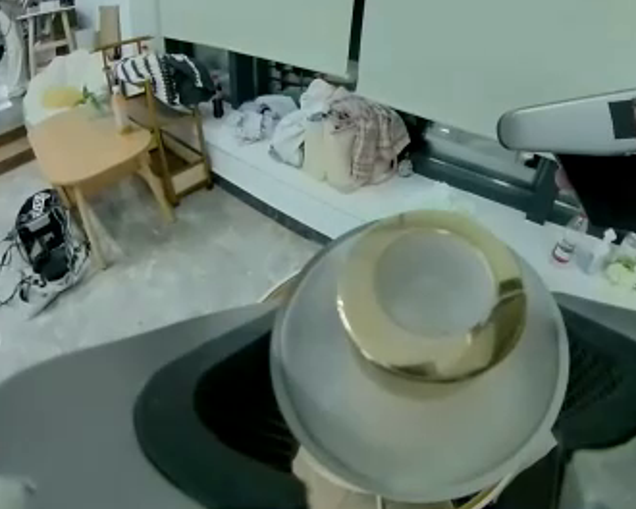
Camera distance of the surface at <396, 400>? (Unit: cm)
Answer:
Roughly 8.2 cm from the viewpoint.
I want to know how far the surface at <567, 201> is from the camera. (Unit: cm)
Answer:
Its depth is about 86.6 cm.
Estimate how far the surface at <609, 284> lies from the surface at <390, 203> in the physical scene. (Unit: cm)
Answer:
It comes to 83.1 cm.
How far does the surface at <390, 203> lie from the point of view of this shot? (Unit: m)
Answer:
About 1.053 m from the camera.
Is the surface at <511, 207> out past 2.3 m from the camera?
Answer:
No
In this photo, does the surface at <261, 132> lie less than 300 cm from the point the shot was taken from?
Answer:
Yes
